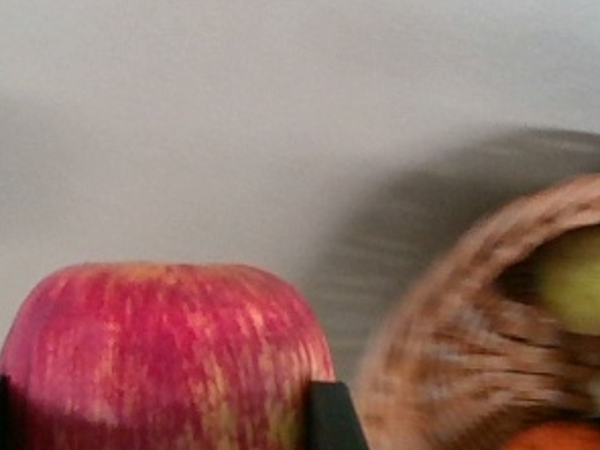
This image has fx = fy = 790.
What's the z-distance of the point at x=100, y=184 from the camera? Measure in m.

Approximately 0.372 m.

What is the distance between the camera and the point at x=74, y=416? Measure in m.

Approximately 0.136 m.

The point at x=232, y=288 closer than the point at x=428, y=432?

Yes.

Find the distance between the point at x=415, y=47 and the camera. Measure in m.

Approximately 0.359 m.

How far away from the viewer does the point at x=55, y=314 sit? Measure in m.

Approximately 0.147 m.

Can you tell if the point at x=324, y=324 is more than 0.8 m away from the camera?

No.

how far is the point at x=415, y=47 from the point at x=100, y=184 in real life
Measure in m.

Approximately 0.161 m.

